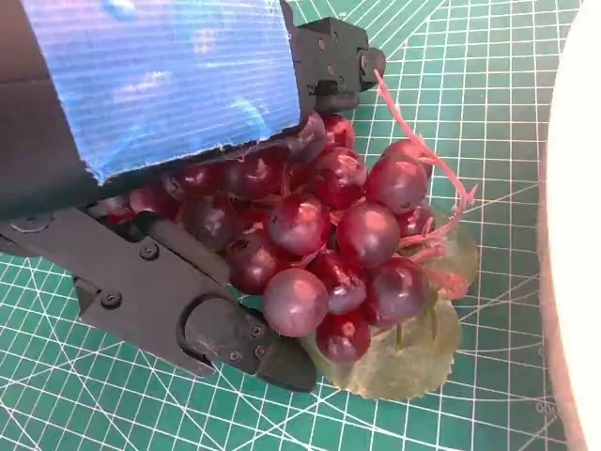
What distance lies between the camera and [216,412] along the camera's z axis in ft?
0.435

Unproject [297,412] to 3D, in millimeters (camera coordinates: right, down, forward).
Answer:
(-1, 64, 126)

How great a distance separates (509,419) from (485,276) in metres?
0.045

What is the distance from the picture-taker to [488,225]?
13.7cm

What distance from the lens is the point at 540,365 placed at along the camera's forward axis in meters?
0.114

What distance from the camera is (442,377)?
0.116m

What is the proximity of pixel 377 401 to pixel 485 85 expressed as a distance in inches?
5.63

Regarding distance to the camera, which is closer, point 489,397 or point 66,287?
point 489,397

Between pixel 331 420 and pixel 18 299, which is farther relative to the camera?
pixel 18 299

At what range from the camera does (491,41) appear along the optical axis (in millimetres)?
177

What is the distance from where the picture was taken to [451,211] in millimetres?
144

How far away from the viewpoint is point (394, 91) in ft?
0.586

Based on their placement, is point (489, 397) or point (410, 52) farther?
point (410, 52)

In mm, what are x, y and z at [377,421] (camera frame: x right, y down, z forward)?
(25, 62, 118)

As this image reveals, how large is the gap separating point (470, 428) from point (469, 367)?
0.018 m

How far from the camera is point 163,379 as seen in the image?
143 mm

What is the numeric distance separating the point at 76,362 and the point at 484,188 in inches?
7.19
